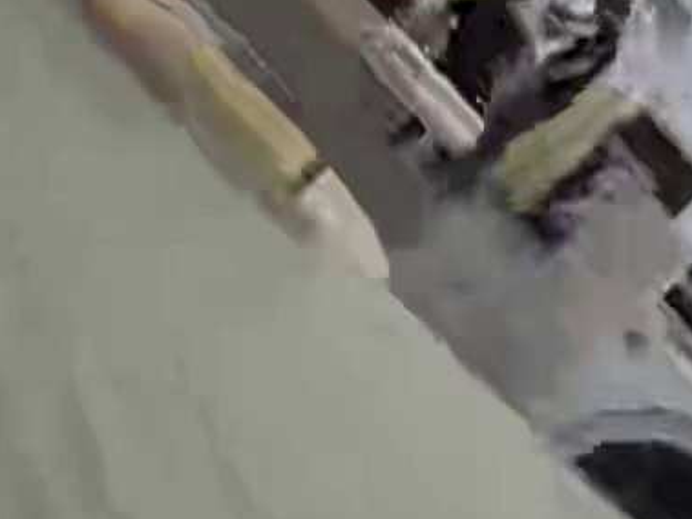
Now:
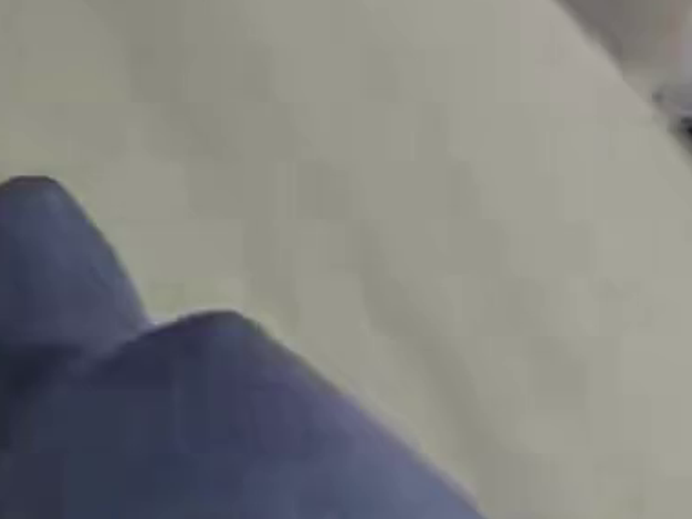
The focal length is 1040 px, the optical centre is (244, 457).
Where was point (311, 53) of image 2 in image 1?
[145, 424]
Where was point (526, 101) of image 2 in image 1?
[378, 449]
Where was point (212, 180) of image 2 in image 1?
out of view
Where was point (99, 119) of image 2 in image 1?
out of view
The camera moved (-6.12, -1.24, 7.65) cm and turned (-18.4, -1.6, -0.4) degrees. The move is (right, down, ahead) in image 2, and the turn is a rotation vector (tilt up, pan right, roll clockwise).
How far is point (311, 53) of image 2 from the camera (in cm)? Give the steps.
Match in image 1: (145, 424)
Lens distortion: too large to triangulate
Estimated depth ≈ 40.1 cm
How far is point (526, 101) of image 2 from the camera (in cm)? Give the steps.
Match in image 1: (378, 449)
Lens distortion: too large to triangulate
Estimated depth ≈ 60.8 cm
